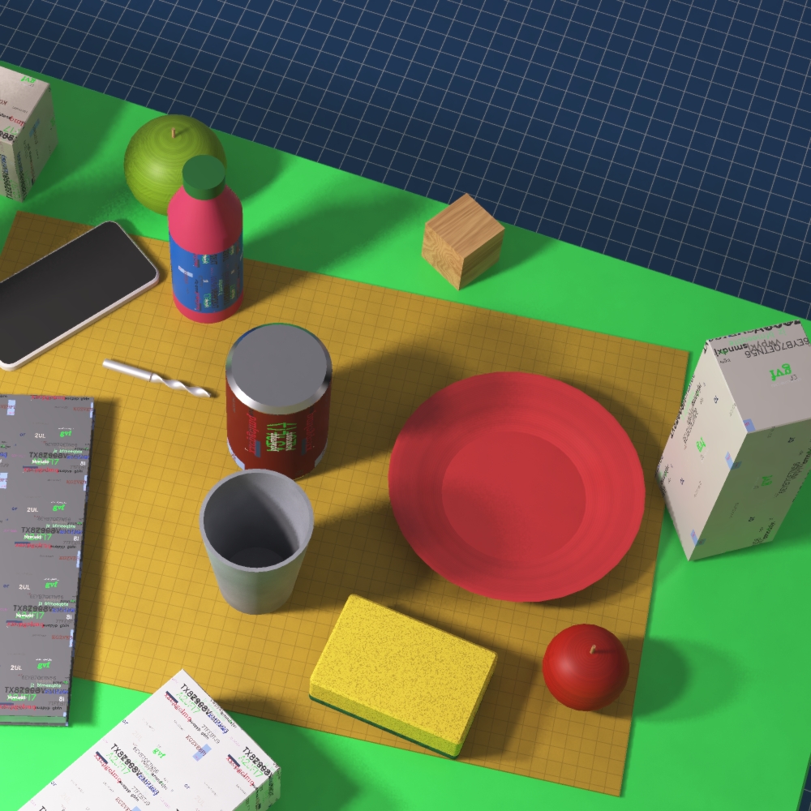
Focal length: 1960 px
Operator: Please give distance of the phone seen at (70, 291) from the block seen at (462, 242). Use feet. Don't use digits.
Robot: one foot
Operator: Where along the depth axis is the sponge seen at (402, 675), counting from the camera (feet)? Don't use digits.
Robot: four feet
Operator: Could you estimate how far point (429, 721) is from the camera (feet)? Don't use digits.
Robot: four feet
Operator: How far is the block seen at (462, 242) from me, looking through this camera (feet)? Don't use digits.
Robot: five feet
